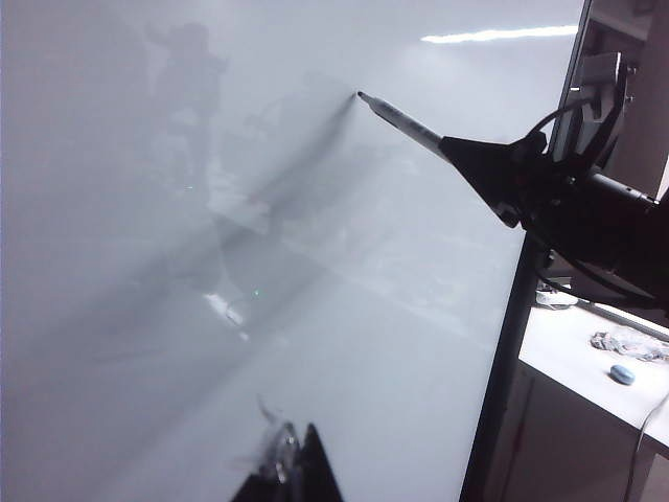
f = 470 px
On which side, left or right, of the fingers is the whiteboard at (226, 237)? left
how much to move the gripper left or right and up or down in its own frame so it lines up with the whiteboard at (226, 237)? left by 3.7 in and down by 4.3 in
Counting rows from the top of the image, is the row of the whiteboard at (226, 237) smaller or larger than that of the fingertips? smaller
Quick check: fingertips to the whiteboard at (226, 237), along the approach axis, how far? ~11.8 in
